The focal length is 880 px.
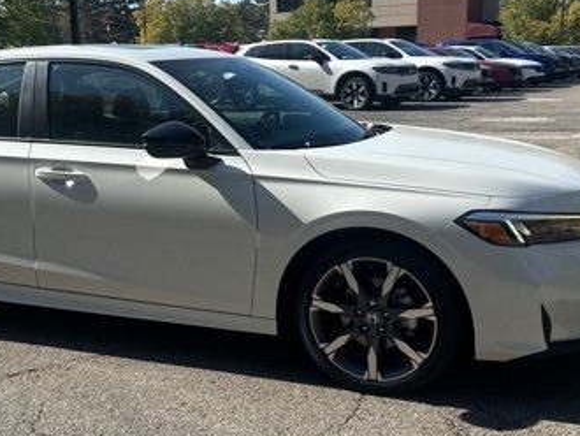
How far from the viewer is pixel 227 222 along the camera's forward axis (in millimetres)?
4069

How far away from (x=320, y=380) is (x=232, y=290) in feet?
1.96

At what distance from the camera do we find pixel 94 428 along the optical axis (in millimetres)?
3688

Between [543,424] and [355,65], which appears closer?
[543,424]

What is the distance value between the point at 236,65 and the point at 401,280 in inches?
70.6

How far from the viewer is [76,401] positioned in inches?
156

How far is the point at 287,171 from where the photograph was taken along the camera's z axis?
4.04 meters

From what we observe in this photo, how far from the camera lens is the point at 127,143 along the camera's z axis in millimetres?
4397

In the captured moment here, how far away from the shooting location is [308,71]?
823 inches

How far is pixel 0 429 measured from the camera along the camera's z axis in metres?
3.66

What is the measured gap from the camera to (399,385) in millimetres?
3939

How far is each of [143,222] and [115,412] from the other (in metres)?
0.92

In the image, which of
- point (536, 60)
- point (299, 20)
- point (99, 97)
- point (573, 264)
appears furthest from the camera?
point (299, 20)

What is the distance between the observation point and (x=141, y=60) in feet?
14.8

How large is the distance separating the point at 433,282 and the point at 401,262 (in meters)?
0.16

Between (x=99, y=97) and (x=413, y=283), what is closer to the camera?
(x=413, y=283)

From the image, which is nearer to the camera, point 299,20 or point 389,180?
point 389,180

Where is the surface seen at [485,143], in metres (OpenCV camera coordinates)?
(1.03, -0.40, 4.72)

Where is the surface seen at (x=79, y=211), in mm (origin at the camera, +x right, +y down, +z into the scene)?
(-1060, -31, 4365)

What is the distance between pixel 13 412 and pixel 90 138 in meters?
1.44

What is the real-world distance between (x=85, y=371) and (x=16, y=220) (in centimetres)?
89

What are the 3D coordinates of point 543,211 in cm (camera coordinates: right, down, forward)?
(107, -3, 378)

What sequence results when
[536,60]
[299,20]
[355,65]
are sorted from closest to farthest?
[355,65]
[536,60]
[299,20]
